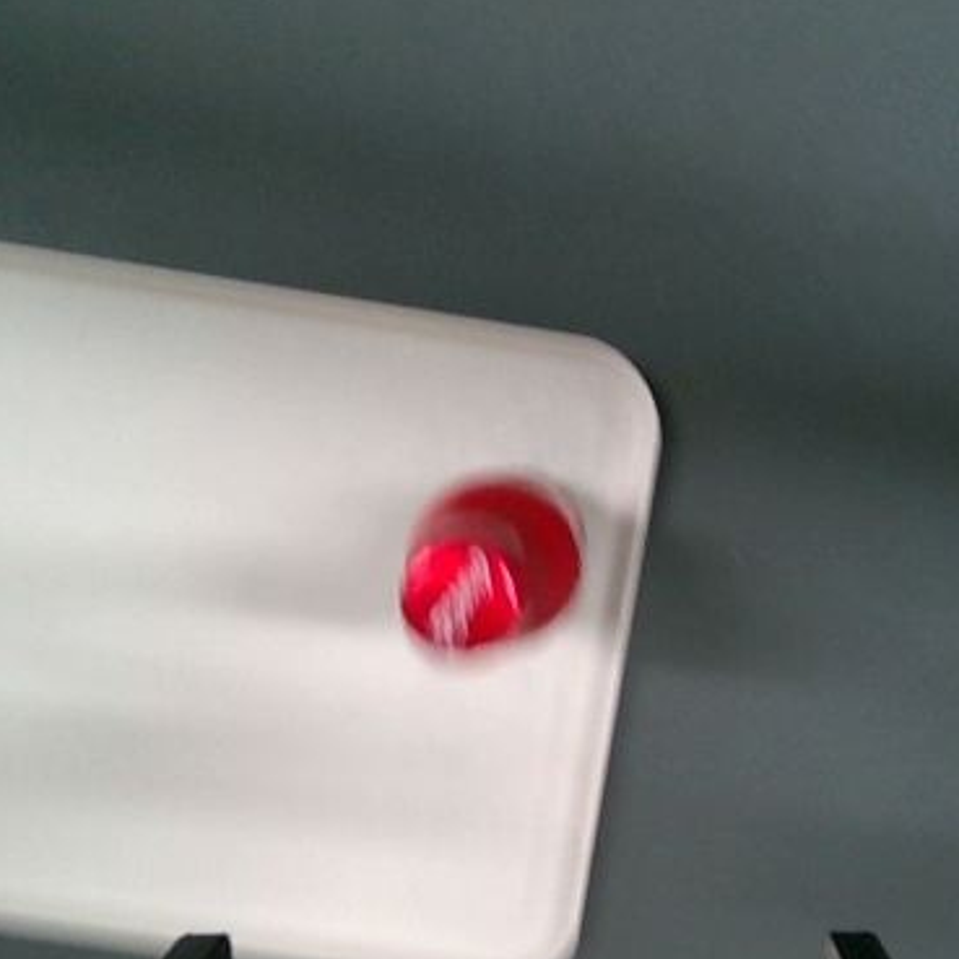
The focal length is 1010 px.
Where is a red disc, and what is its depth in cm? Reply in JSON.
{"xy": [489, 565], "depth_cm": 28.8}
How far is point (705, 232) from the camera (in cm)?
38.4
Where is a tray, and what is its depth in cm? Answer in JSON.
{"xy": [50, 612], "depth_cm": 40.0}
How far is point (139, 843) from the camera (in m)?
0.414
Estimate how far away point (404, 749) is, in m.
0.410
